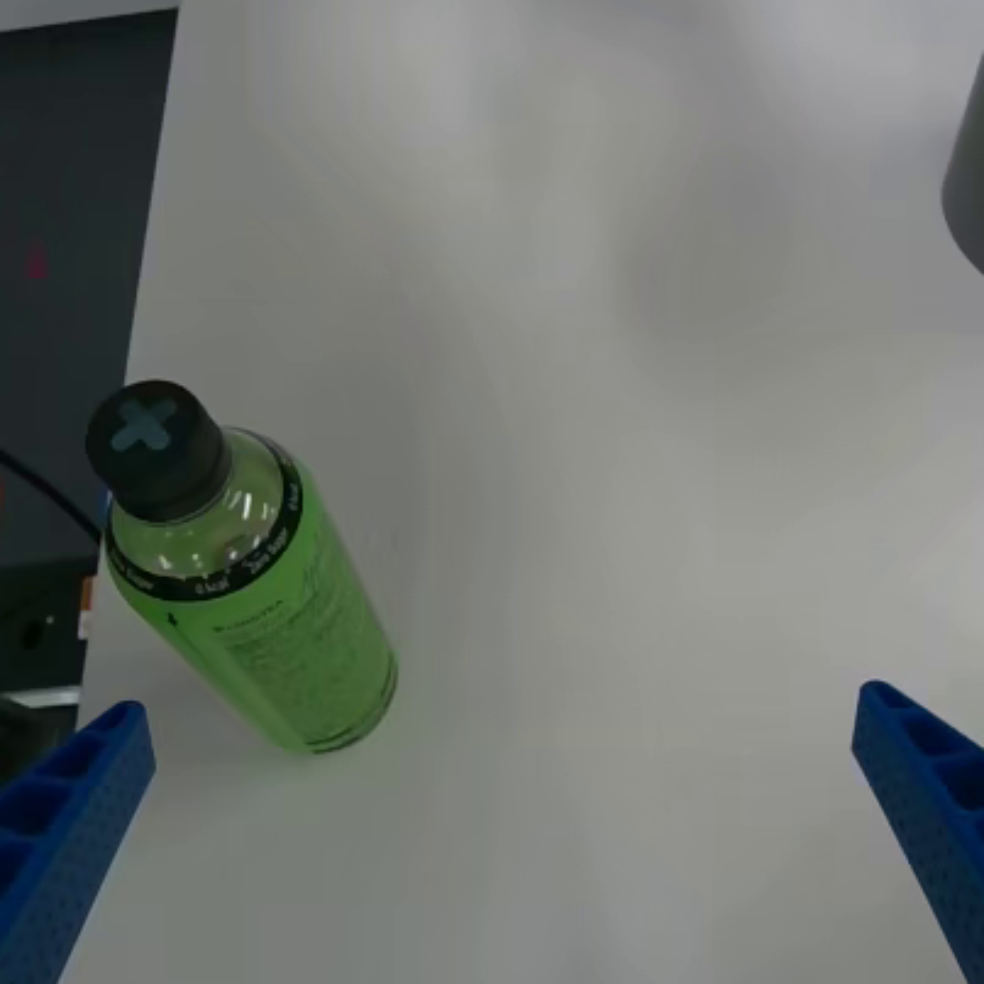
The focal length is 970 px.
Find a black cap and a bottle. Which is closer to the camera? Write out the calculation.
Black cap: pixel (152, 448), depth ≈ 23.2 cm
Bottle: pixel (238, 557), depth ≈ 25.9 cm
Compare the depths: 23.2 < 25.9
Closer: black cap
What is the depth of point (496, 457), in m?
0.464
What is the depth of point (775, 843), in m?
0.368
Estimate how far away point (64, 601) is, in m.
1.042
